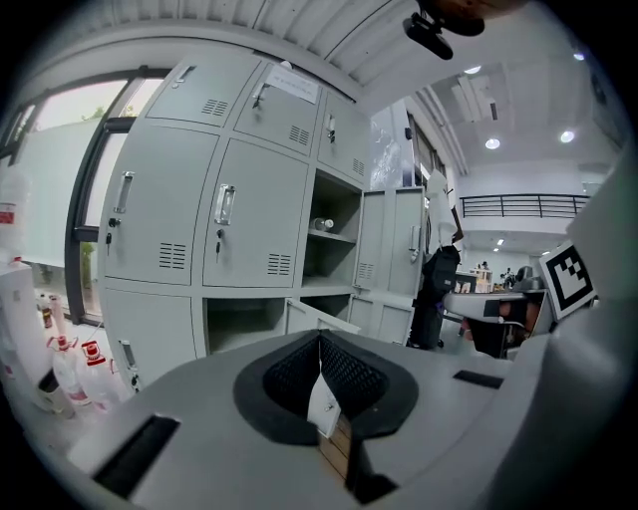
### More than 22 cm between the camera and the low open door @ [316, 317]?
Yes.

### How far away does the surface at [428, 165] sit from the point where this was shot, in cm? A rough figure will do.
318 cm.

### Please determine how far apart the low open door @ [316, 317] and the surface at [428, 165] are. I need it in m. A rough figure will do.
4.87 m.

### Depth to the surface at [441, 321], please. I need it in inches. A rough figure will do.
44 in.

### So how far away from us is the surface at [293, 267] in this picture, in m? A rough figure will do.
0.47 m.

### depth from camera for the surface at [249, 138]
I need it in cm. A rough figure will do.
36 cm.

